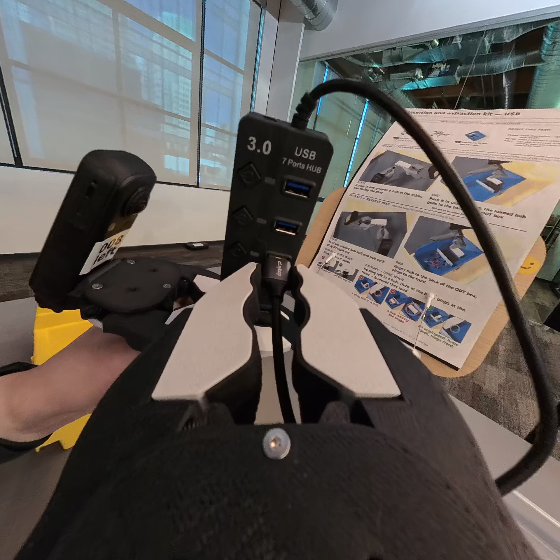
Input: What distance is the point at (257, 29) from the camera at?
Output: Its depth is about 2.78 meters.
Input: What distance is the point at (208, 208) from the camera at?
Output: Its depth is about 3.14 meters.
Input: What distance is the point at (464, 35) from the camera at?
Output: Its depth is about 2.42 meters.
